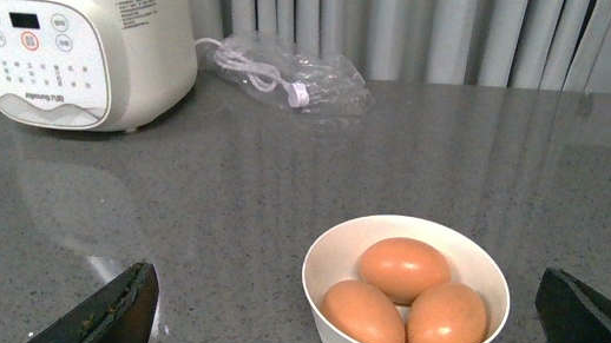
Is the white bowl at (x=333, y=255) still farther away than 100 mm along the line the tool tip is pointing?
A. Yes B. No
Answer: A
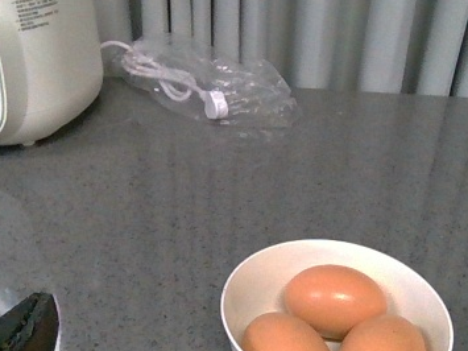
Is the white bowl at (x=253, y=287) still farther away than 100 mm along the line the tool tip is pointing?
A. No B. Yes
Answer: B
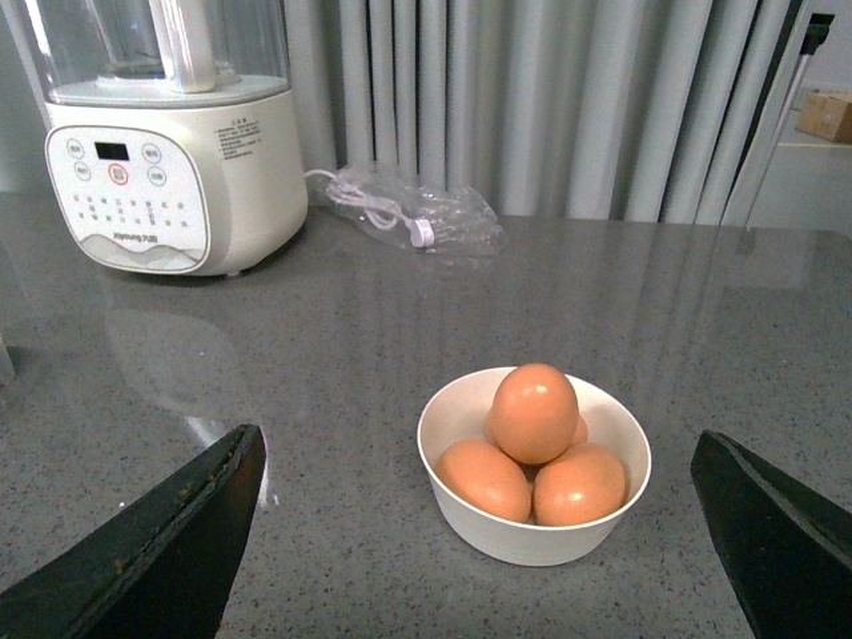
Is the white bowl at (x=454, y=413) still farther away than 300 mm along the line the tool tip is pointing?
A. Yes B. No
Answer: B
